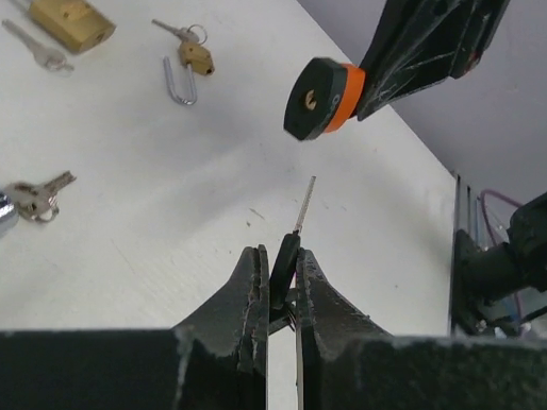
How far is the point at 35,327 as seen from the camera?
0.626 feet

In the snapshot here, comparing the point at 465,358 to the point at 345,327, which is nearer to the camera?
the point at 465,358

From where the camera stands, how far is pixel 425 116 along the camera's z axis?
30.08 inches

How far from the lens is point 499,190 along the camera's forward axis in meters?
0.779

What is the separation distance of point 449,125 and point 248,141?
1.700ft

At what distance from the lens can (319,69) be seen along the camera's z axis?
0.220 metres

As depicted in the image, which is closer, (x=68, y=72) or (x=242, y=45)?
(x=68, y=72)

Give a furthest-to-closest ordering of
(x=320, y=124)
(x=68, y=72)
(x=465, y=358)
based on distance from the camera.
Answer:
(x=68, y=72) → (x=320, y=124) → (x=465, y=358)

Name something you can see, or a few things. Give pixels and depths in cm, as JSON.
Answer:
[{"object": "key", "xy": [291, 241], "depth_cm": 13.2}, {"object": "orange lock", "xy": [318, 98], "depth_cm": 22.4}]

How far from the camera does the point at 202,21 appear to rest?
1.482 feet

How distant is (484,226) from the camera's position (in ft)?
2.345

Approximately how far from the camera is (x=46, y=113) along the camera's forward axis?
0.848 ft

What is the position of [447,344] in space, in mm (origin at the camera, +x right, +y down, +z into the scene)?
(14, 11, 33)

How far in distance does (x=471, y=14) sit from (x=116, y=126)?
242 mm

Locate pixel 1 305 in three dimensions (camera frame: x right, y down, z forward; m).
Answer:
(-0.121, 0.045, 0.187)

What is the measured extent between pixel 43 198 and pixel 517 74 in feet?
2.394

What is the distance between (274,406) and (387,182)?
359 mm

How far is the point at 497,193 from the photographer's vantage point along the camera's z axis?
0.775m
